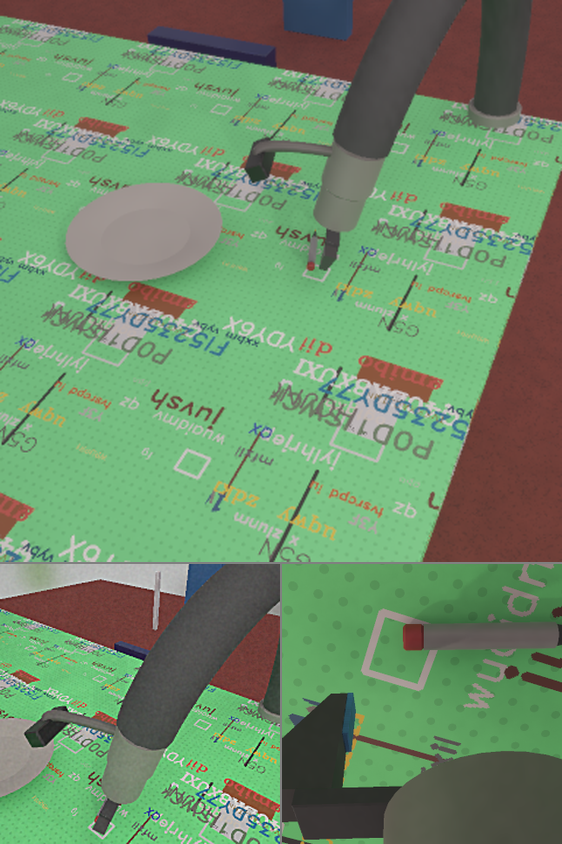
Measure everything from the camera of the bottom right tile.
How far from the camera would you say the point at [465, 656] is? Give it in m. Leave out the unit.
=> 0.176
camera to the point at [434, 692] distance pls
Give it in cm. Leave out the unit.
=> 18.4
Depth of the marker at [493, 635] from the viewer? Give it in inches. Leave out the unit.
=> 6.3
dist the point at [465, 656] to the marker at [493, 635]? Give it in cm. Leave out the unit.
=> 2.0
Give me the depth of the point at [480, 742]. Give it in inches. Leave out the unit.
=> 7.8
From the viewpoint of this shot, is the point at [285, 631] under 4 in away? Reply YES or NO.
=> NO.
